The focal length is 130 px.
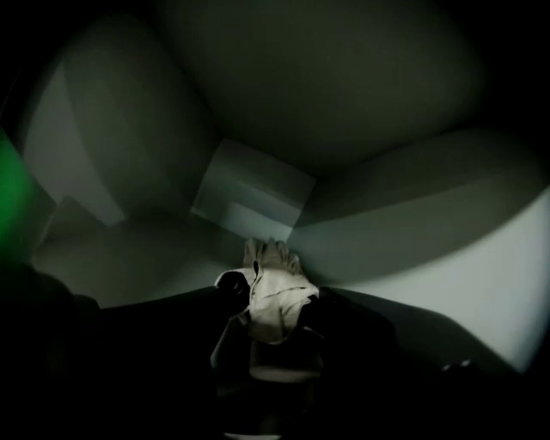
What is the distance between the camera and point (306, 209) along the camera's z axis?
11.52 inches

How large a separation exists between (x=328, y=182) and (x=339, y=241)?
0.460 ft

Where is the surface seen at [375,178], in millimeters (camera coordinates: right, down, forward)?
(109, -48, 114)

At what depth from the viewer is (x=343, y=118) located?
0.104 meters

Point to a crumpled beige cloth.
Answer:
[277,296]

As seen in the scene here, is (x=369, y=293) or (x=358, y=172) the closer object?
(x=369, y=293)

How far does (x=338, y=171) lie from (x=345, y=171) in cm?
3.0

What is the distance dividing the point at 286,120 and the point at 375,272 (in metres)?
0.203

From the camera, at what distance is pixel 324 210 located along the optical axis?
206mm

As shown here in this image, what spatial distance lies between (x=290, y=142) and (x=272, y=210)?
16.3 cm

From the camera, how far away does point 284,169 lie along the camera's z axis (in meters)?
0.299

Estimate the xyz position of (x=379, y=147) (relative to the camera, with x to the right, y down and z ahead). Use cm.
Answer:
(12.4, -8.9, 11.4)

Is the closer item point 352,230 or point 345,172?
point 352,230

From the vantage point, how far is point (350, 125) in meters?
0.109

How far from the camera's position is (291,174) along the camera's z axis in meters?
0.302

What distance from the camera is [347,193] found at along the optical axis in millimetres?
158

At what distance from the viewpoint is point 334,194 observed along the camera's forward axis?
0.628ft

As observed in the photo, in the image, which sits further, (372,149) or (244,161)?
(244,161)
